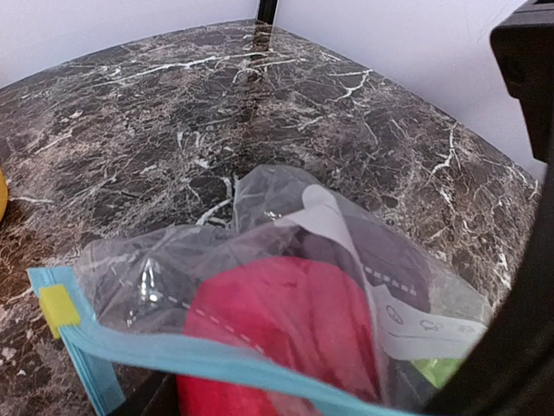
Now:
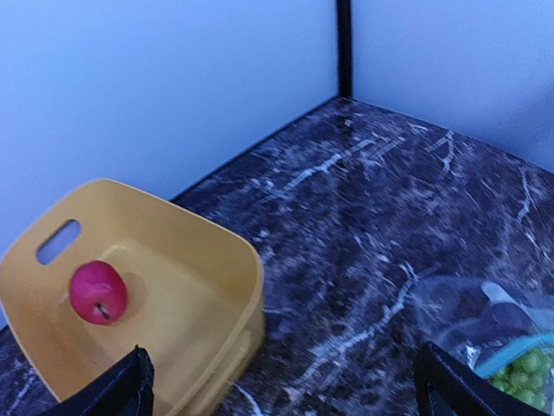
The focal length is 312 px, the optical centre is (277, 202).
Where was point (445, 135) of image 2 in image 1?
[362, 71]
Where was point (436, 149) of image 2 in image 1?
[342, 76]
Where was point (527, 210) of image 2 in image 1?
[446, 164]
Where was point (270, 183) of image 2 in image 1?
[117, 71]
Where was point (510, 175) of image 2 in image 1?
[433, 126]
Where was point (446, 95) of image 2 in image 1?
[376, 35]
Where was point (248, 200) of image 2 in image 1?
[83, 83]
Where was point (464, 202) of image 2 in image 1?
[357, 130]
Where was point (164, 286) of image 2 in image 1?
out of view
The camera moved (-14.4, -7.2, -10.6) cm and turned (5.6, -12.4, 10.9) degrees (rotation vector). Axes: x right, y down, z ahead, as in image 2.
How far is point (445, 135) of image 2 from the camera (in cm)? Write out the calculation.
Match in image 1: (362, 71)
Lens distortion: too large to triangulate
Depth by eye ≈ 57.7 cm
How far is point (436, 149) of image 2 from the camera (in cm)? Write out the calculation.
Match in image 1: (342, 76)
Lens distortion: too large to triangulate
Depth by eye ≈ 54.1 cm
